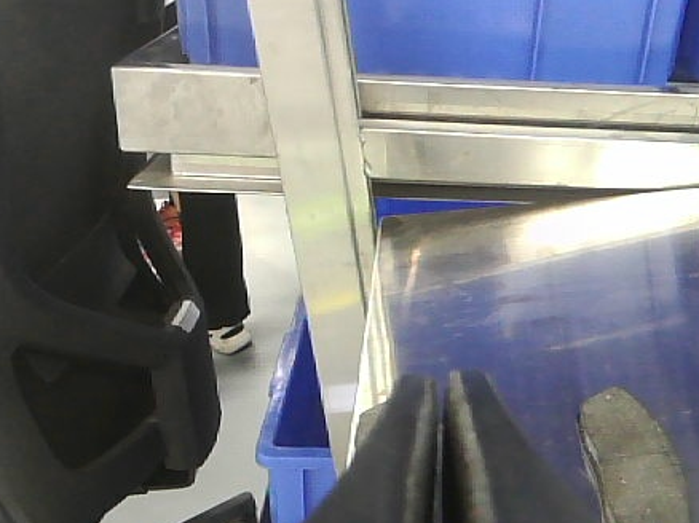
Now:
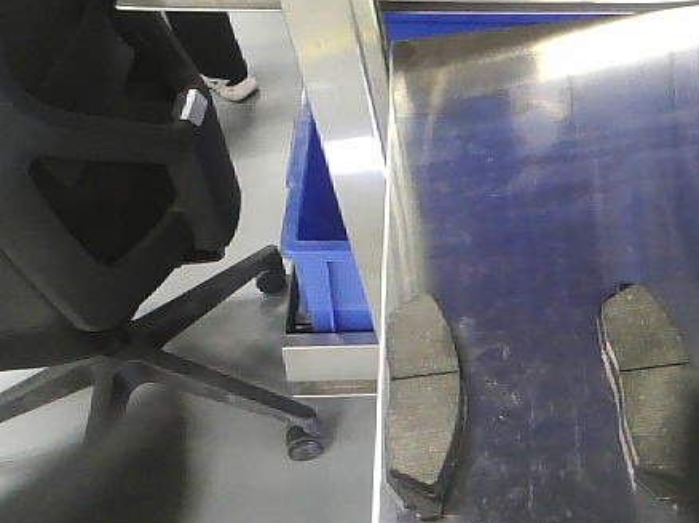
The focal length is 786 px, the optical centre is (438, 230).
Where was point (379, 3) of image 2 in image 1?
[371, 182]
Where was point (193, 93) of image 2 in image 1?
[188, 303]
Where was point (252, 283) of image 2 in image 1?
out of view
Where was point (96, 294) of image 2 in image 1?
[53, 500]
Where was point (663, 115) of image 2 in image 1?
[637, 267]
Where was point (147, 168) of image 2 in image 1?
[130, 376]
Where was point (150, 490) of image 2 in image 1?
on the gripper
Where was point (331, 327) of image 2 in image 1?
out of view
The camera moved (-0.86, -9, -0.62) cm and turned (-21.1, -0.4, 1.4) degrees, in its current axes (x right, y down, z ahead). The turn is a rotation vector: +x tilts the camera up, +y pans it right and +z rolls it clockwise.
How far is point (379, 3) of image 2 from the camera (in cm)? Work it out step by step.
In image 1: (371, 182)
Lens distortion: small
With the camera's turn undone = (371, 182) rotated by (21.1, 0.4, -1.4) degrees = (365, -128)
Parallax in y = -128 − 3 = -131 px
Pixels from centre = -128 − 230 = -358 px
Depth = (focal length × move down − pixels from centre × move ahead) / parallax = (786 × (-9) − (-358) × (-0.62)) / (-131) = (-7074 − 221.96) / (-131) = -7295.96 / (-131) = 55.7 cm
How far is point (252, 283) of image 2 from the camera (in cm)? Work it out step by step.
In image 1: out of view, so can't triangulate
Depth by eye ≈ 148.7 cm
